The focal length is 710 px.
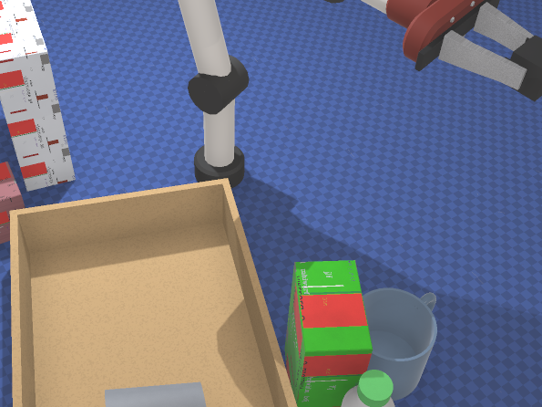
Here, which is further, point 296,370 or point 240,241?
point 240,241

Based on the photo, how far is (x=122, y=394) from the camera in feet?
2.24

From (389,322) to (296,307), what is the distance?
0.570 ft

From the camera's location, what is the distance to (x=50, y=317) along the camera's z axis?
0.82 m

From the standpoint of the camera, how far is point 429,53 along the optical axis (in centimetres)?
63.1

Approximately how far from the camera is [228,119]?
89.7 centimetres

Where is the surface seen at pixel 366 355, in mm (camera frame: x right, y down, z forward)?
(86, 136, 635)

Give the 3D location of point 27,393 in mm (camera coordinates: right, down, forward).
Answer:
(-242, 189, 708)

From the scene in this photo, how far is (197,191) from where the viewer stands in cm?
87.4

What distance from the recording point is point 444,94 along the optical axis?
114.0 centimetres

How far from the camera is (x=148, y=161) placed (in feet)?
3.30

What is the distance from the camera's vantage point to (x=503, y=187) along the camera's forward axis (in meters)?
1.00

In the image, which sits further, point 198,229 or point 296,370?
point 198,229

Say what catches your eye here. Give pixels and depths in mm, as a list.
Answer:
- box (325,336): 634 mm
- cube (539,66): 606 mm

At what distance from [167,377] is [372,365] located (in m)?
0.22

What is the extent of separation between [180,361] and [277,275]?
0.17m

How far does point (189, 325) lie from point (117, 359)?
89 mm
